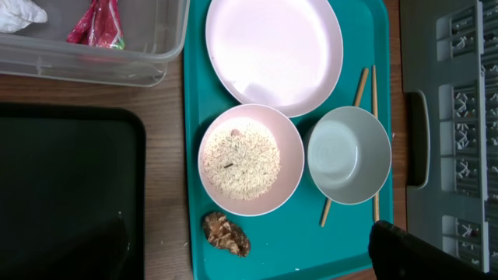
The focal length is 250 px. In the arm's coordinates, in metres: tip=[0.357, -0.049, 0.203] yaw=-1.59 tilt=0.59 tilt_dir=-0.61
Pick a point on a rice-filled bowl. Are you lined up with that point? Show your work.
Rice-filled bowl: pixel (251, 150)
Spot straight below the gripper: (186, 174)
Error right in the image ≈ 0.073 m
Error up in the image ≈ 0.027 m
Image right, in the arm's axes = (cos(yaw), sin(yaw)) = (cos(-1.59), sin(-1.59)) = (-0.019, -1.000)
Image up, in the arm's axes = (-sin(yaw), cos(yaw)) = (1.000, -0.019)
Move = error right × image right + error up × image up = 0.073 × (-0.019, -1.000) + 0.027 × (1.000, -0.019) = (0.026, -0.074) m
New position = tip + move = (0.357, -0.049) + (0.026, -0.074) = (0.383, -0.123) m
Distance to move = √(0.026² + (-0.074)²) = 0.078 m
Lined up (within 0.02 m)? 0.078 ≥ 0.02, so no
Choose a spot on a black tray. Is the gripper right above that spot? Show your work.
Black tray: pixel (73, 147)
Spot straight below the gripper: (186, 174)
Error right in the image ≈ -0.111 m
Error up in the image ≈ 0.028 m
Image right, in the arm's axes = (cos(yaw), sin(yaw)) = (cos(-1.59), sin(-1.59)) = (-0.019, -1.000)
Image up, in the arm's axes = (-sin(yaw), cos(yaw)) = (1.000, -0.019)
Move = error right × image right + error up × image up = -0.111 × (-0.019, -1.000) + 0.028 × (1.000, -0.019) = (0.030, 0.110) m
New position = tip + move = (0.357, -0.049) + (0.030, 0.110) = (0.387, 0.061) m
Distance to move = √(0.030² + 0.110²) = 0.114 m
Lined up (within 0.02 m)? 0.114 ≥ 0.02, so no
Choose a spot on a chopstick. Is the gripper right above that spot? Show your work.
Chopstick: pixel (366, 69)
Spot straight below the gripper: (186, 174)
Error right in the image ≈ 0.260 m
Error up in the image ≈ 0.150 m
Image right, in the arm's axes = (cos(yaw), sin(yaw)) = (cos(-1.59), sin(-1.59)) = (-0.019, -1.000)
Image up, in the arm's axes = (-sin(yaw), cos(yaw)) = (1.000, -0.019)
Move = error right × image right + error up × image up = 0.260 × (-0.019, -1.000) + 0.150 × (1.000, -0.019) = (0.145, -0.263) m
New position = tip + move = (0.357, -0.049) + (0.145, -0.263) = (0.502, -0.312) m
Distance to move = √(0.145² + (-0.263)²) = 0.300 m
Lined up (within 0.02 m)? 0.300 ≥ 0.02, so no
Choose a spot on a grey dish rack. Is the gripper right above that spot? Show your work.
Grey dish rack: pixel (448, 26)
Spot straight below the gripper: (186, 174)
Error right in the image ≈ 0.346 m
Error up in the image ≈ 0.204 m
Image right, in the arm's axes = (cos(yaw), sin(yaw)) = (cos(-1.59), sin(-1.59)) = (-0.019, -1.000)
Image up, in the arm's axes = (-sin(yaw), cos(yaw)) = (1.000, -0.019)
Move = error right × image right + error up × image up = 0.346 × (-0.019, -1.000) + 0.204 × (1.000, -0.019) = (0.197, -0.350) m
New position = tip + move = (0.357, -0.049) + (0.197, -0.350) = (0.554, -0.399) m
Distance to move = √(0.197² + (-0.350)²) = 0.402 m
Lined up (within 0.02 m)? 0.402 ≥ 0.02, so no
